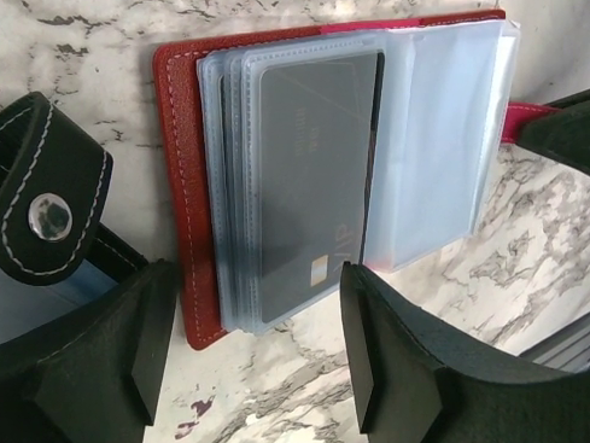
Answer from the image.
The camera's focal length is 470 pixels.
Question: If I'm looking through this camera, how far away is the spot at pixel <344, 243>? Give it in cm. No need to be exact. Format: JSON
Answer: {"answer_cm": 18}

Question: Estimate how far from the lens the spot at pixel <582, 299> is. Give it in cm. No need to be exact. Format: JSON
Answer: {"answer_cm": 48}

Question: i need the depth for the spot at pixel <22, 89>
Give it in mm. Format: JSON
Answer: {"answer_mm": 107}

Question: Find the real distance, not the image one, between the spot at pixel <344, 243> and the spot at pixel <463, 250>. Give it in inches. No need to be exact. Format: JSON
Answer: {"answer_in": 5}

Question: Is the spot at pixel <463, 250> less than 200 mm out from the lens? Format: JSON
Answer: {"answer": false}

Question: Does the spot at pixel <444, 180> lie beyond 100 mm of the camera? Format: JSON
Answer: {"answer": true}

